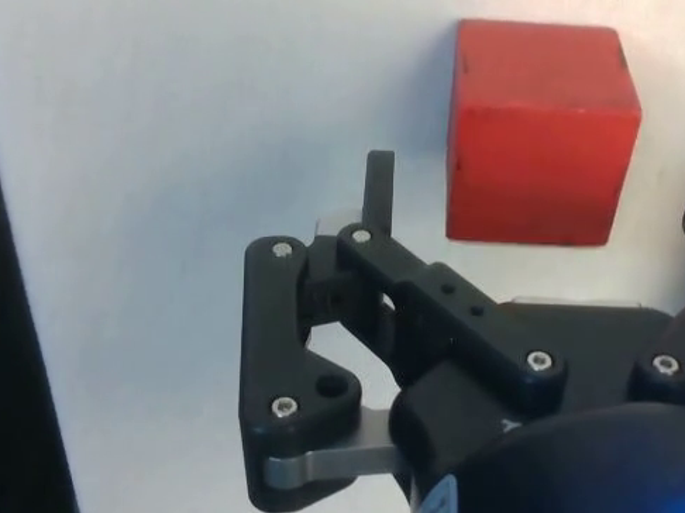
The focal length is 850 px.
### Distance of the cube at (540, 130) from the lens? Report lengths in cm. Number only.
23.2

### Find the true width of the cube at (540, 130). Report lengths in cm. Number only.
5.1

